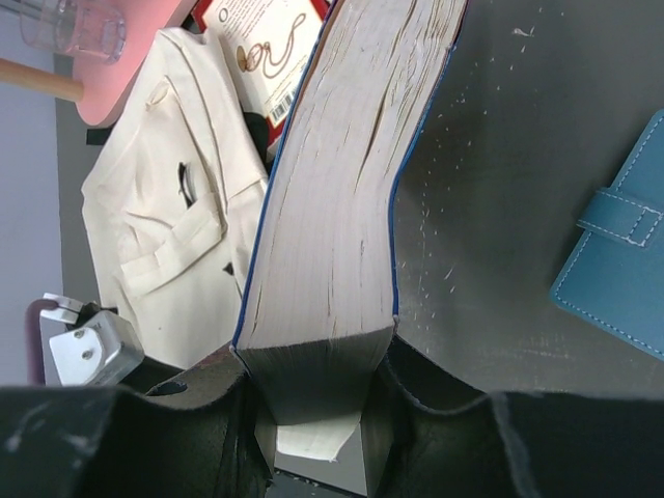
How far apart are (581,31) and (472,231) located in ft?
0.41

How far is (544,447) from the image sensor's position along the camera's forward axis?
0.123ft

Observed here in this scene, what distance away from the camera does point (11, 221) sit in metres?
0.70

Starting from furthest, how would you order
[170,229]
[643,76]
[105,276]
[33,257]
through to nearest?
1. [33,257]
2. [105,276]
3. [170,229]
4. [643,76]

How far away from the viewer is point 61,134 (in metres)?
0.73

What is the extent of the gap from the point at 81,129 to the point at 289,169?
0.73m

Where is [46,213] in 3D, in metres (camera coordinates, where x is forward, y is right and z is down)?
(0.741, -0.527, -0.072)

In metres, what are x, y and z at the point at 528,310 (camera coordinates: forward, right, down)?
(0.242, 0.118, 0.035)

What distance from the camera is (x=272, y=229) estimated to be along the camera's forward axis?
3.58 inches

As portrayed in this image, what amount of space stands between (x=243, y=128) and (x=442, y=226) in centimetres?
19.1

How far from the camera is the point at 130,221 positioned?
48.5 centimetres

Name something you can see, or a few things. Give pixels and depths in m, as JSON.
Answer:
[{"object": "blue snap wallet", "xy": [617, 260], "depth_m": 0.196}, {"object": "page block", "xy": [342, 187], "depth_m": 0.093}]

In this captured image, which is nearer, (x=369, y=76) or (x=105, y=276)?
(x=369, y=76)

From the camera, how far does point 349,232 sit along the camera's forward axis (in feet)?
0.30

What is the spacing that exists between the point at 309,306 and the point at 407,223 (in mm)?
215

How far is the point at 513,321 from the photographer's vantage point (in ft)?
0.81

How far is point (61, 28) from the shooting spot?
1.558ft

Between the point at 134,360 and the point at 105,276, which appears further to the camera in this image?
the point at 105,276
